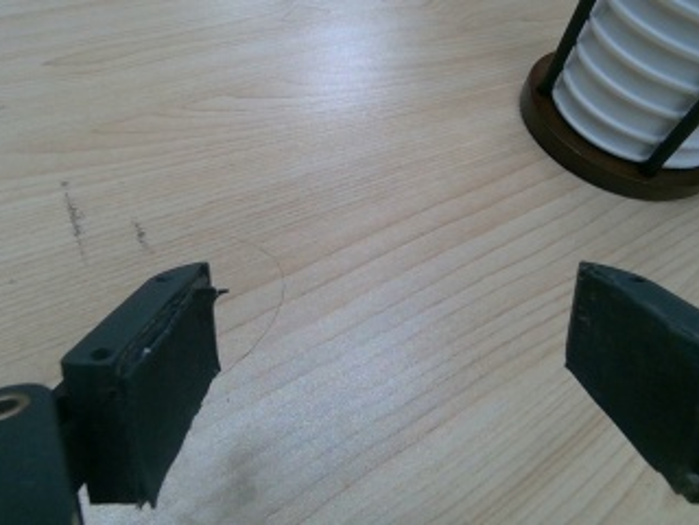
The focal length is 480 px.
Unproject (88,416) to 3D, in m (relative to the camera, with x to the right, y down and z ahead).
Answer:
(-0.036, 0.021, 0.064)

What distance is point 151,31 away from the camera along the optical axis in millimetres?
251

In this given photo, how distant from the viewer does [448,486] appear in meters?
0.144

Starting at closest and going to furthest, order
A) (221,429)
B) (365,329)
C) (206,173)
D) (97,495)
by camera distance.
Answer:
(97,495), (221,429), (365,329), (206,173)

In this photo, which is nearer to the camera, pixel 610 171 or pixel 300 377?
pixel 300 377

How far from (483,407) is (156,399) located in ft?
0.388

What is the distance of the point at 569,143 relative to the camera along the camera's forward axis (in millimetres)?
225

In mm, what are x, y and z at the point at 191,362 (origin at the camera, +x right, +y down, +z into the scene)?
(-29, 18, 86)

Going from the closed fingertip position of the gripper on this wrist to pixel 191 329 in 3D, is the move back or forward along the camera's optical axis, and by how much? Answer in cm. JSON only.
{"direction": "back", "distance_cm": 2.8}

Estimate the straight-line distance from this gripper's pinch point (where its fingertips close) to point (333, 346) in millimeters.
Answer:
57

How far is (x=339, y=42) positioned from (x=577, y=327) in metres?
0.223

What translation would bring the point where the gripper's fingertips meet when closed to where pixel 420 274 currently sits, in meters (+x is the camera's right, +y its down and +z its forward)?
(0.020, -0.003, 0.072)

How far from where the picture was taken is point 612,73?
0.203m

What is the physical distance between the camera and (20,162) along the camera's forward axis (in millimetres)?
192

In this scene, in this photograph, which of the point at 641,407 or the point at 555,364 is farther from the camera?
the point at 555,364

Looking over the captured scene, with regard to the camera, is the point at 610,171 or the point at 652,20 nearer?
the point at 652,20

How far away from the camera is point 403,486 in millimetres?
142

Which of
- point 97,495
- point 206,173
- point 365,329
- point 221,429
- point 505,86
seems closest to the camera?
point 97,495

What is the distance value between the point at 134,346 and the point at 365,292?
0.382ft

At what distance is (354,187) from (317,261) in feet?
0.140

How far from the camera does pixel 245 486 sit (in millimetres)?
137

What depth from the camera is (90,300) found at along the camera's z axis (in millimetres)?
163

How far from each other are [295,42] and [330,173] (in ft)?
0.325

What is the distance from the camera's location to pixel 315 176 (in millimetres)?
208

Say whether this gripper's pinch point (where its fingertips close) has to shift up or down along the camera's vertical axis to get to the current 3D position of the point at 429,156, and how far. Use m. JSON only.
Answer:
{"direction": "up", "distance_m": 0.057}

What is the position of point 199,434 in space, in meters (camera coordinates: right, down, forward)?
(-0.046, 0.052, 0.144)
